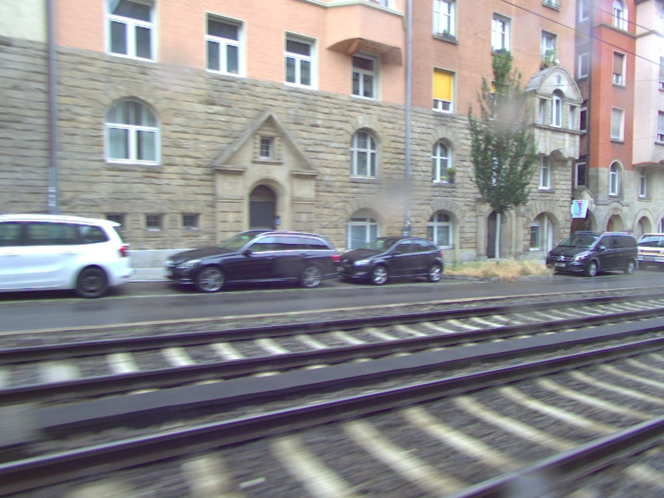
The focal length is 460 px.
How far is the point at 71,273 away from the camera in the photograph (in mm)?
9379

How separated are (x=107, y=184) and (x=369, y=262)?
847 cm

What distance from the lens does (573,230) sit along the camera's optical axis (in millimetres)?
30905

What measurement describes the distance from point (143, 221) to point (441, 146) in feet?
48.2

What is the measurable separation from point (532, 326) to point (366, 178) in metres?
12.4

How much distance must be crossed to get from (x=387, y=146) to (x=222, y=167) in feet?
25.4

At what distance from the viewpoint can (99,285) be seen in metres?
9.59

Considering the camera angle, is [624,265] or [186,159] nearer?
[186,159]

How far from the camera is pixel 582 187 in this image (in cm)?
2888

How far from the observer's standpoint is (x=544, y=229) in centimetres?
2791

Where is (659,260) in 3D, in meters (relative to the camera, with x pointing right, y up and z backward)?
(17.23, -0.57, -25.24)

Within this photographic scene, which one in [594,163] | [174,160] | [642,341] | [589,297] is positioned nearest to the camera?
[642,341]

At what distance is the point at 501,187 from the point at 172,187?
1266 cm

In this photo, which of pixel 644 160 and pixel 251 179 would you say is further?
pixel 644 160

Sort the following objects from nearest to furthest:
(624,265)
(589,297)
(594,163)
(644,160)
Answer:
(589,297)
(624,265)
(594,163)
(644,160)

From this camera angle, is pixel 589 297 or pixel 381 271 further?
pixel 381 271

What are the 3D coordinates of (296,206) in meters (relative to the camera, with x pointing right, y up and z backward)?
(-1.39, 1.56, -17.49)

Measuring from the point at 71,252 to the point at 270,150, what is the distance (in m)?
9.11

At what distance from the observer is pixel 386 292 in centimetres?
1176

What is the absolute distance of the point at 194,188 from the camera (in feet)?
50.5

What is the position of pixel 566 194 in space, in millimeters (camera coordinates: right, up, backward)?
(13930, 3109, -28083)

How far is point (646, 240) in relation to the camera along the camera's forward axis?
25108 mm

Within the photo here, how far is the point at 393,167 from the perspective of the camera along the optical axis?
801 inches
